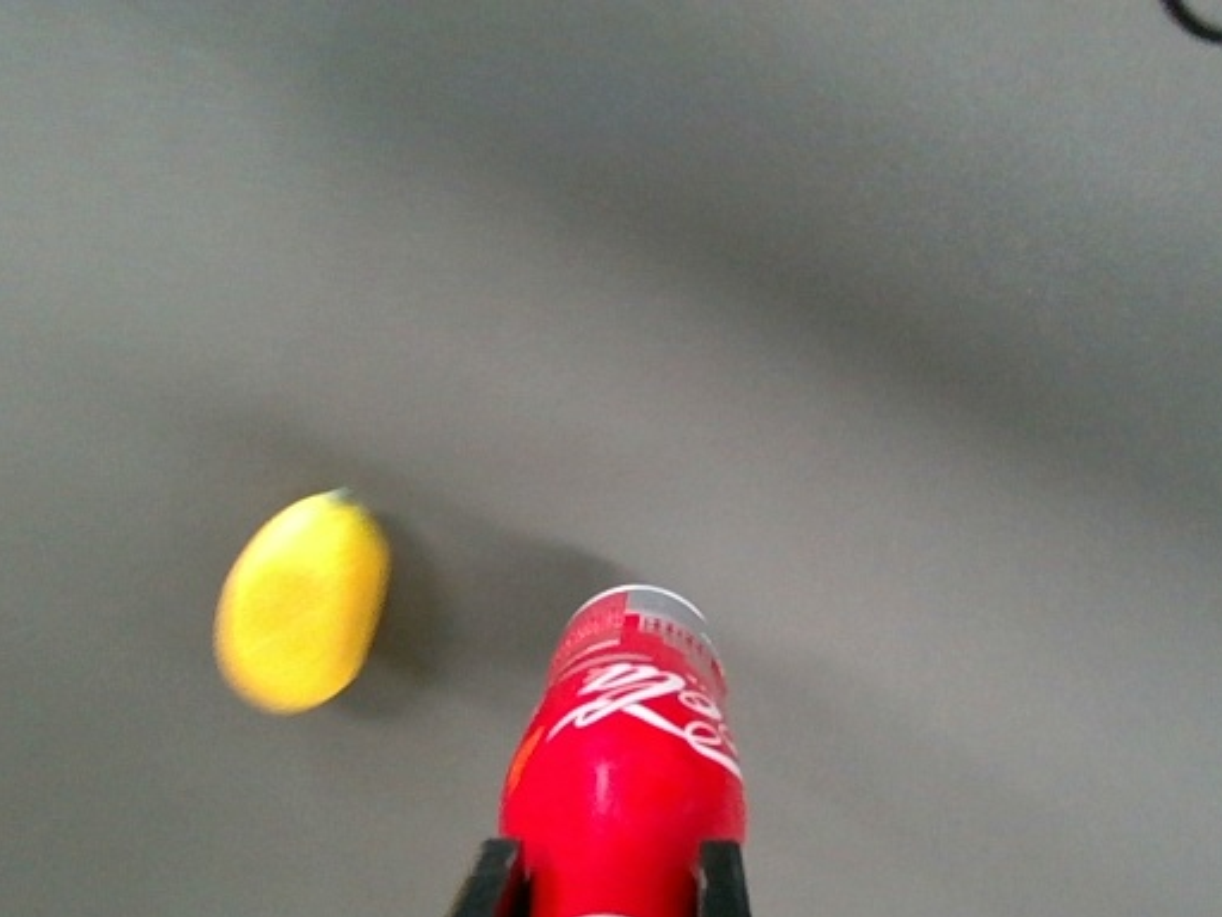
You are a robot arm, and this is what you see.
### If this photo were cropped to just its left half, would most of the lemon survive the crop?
Yes

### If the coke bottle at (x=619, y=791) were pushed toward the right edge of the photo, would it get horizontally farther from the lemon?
Yes

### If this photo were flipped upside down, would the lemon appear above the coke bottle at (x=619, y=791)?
No

